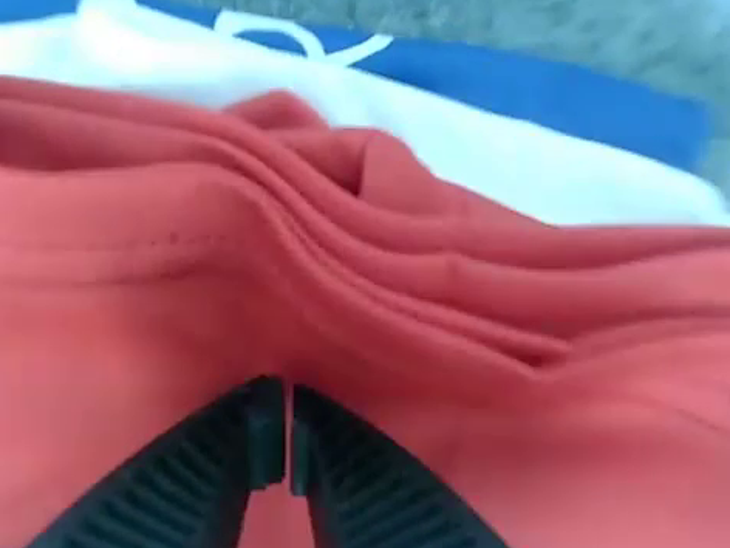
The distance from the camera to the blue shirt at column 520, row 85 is 15 cm.
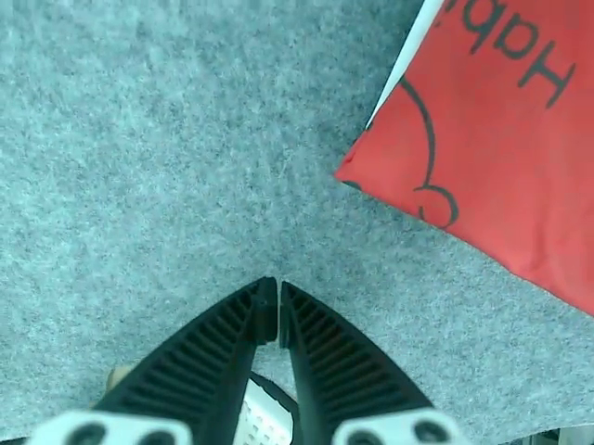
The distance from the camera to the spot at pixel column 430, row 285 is 23 cm.
